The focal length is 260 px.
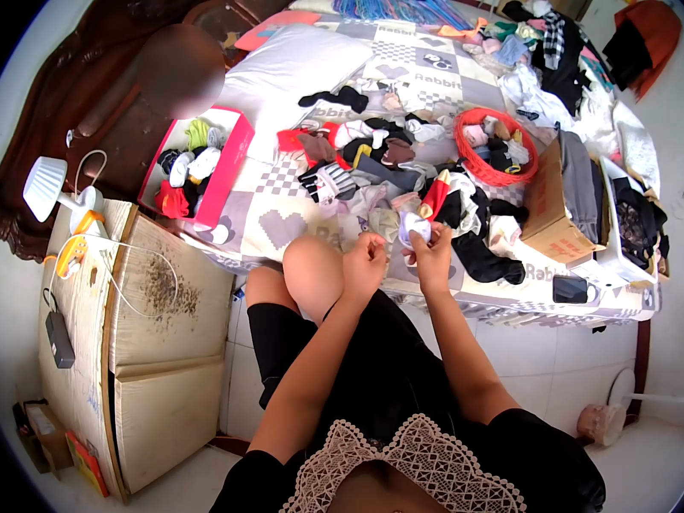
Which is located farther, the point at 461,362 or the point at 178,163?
the point at 178,163

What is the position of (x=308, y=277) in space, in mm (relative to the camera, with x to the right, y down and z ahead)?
(-62, 39, 484)

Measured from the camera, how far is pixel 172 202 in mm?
516

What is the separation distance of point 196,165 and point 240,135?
0.140 metres

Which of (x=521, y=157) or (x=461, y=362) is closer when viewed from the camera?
(x=461, y=362)

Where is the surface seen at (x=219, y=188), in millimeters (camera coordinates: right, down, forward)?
(-305, -165, 587)

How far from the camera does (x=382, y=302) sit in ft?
1.796

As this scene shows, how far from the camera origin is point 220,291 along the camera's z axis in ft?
2.875

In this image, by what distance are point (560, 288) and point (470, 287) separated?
592 millimetres

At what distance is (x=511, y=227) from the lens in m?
0.603

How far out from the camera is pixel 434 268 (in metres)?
0.404

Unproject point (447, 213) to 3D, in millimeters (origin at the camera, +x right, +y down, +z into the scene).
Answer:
(247, -101, 580)

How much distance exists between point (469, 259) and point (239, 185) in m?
0.626

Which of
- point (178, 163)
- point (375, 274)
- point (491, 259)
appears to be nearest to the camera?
point (375, 274)

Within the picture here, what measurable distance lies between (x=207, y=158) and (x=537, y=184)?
86.6cm

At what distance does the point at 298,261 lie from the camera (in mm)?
493

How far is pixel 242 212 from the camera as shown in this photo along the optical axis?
0.643 metres

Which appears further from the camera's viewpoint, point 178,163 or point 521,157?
point 521,157

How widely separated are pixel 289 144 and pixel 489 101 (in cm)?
76.8

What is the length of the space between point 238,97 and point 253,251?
0.490 meters

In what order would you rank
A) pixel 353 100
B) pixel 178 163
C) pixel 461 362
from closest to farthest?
1. pixel 461 362
2. pixel 178 163
3. pixel 353 100

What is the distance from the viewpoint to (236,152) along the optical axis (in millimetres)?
602

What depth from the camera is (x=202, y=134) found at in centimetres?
59.6
